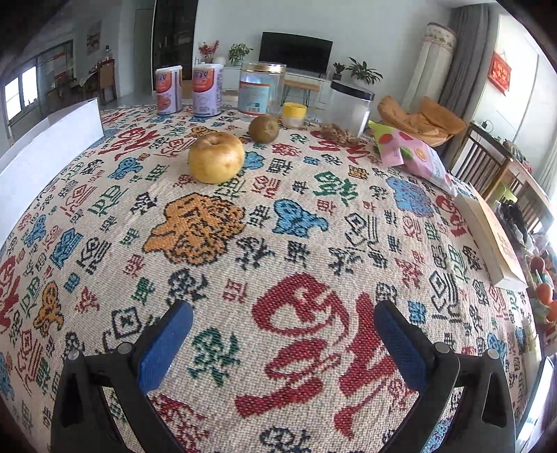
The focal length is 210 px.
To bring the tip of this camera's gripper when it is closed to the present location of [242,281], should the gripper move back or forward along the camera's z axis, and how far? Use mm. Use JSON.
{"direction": "forward", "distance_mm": 38}

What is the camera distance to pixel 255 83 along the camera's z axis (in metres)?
0.323

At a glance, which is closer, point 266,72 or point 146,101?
point 266,72

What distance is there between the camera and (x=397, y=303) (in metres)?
0.171

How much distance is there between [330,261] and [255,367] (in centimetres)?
10.8

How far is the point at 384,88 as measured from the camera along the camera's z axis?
1955mm

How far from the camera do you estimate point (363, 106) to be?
308 mm

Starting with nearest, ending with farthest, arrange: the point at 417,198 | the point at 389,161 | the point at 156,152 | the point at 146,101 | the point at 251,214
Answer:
the point at 251,214, the point at 156,152, the point at 417,198, the point at 389,161, the point at 146,101

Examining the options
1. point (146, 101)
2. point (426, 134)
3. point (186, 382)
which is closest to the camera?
point (186, 382)

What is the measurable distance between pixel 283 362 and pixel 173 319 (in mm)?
84

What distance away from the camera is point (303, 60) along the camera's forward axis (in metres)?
1.950

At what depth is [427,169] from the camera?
320 mm

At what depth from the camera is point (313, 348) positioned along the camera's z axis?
13.9 centimetres

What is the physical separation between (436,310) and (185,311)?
22.3 centimetres

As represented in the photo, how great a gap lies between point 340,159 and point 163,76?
42.9 centimetres

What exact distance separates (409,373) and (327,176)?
266 millimetres

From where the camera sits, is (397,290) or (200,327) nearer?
(200,327)

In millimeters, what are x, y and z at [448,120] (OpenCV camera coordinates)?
(1614, -1150, 1355)

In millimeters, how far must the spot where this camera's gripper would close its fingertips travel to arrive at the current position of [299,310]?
36

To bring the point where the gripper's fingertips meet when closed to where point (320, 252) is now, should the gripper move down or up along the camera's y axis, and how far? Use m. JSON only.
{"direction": "up", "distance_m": 0.025}

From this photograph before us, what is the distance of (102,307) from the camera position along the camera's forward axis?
126mm

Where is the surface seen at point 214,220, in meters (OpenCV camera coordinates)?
(-0.067, -0.020, 0.205)

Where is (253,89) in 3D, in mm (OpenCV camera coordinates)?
(-53, -284, 331)

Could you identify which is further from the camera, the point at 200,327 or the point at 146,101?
the point at 146,101

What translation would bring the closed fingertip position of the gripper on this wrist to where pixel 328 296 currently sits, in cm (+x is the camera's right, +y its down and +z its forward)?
(3.7, 1.0, 4.0)

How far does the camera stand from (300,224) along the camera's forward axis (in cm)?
21.8
